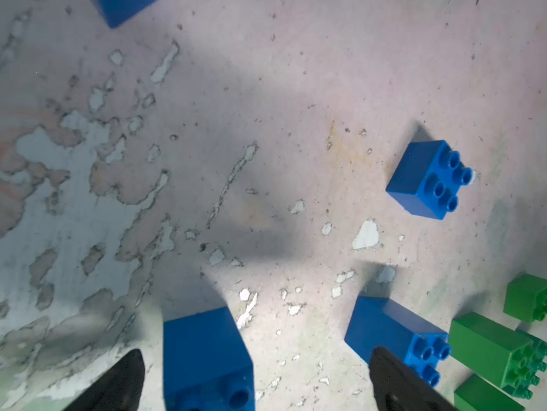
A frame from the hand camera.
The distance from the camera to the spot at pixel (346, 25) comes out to 0.12 meters.
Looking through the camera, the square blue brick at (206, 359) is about 0.08 meters away.
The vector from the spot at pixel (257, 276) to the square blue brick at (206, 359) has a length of 0.04 meters.
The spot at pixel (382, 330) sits 0.14 meters from the camera.
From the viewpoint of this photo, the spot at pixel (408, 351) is 0.12 meters away.
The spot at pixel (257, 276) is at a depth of 0.12 meters.
